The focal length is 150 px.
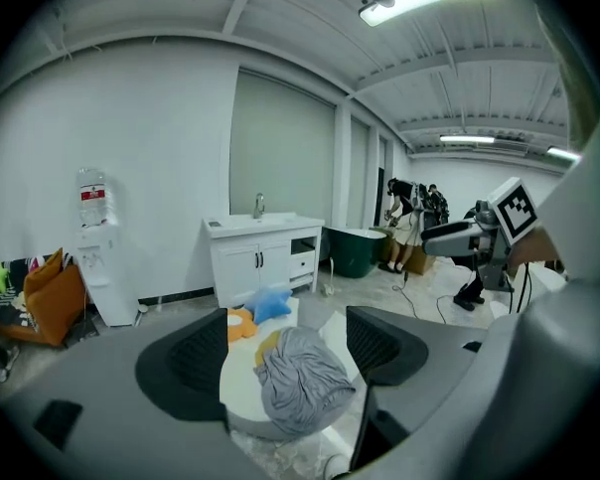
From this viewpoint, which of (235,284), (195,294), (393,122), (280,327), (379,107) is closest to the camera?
(280,327)

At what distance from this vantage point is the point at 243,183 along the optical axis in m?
1.46

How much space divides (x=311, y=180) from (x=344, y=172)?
58.4 cm

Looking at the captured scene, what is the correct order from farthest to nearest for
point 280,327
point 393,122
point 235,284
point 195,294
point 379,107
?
1. point 393,122
2. point 379,107
3. point 195,294
4. point 235,284
5. point 280,327

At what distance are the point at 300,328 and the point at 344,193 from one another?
2001 millimetres

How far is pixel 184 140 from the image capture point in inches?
36.91

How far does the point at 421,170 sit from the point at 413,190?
10.215 ft

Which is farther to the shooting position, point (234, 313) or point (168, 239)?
point (168, 239)

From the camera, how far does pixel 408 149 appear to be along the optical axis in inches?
130.53

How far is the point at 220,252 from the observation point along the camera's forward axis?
92.3 centimetres

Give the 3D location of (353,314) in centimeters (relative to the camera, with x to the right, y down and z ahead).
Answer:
(3.2, 4.5, 8.4)

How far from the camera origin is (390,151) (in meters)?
2.89

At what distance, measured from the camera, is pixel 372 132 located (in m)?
2.46

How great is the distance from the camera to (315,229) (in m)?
1.38

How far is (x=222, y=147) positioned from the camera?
1.15 metres

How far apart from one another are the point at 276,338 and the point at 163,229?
1.27m

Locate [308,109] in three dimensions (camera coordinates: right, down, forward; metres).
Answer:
(0.132, -1.780, 1.653)

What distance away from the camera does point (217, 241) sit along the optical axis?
0.89 meters

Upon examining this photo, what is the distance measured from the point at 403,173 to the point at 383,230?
2313mm

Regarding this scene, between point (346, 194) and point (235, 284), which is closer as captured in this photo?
point (235, 284)

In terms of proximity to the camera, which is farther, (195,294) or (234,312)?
(195,294)

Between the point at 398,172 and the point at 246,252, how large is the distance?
3.96 metres

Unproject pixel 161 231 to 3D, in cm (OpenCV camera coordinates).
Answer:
(-120.7, -7.0, 101.7)
